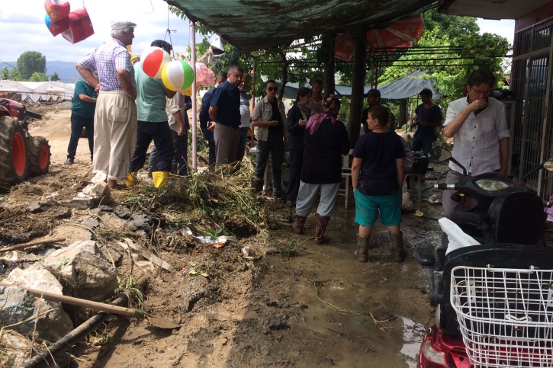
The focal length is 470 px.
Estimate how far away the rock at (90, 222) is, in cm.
453.1
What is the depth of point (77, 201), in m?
4.97
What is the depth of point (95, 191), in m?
5.08
